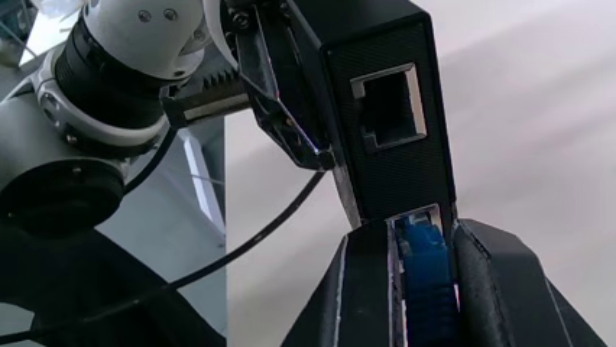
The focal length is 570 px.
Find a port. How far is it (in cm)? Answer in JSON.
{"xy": [389, 104], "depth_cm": 11.2}
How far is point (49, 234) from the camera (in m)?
0.291
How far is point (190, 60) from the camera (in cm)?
25.7
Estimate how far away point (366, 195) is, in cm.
11.6
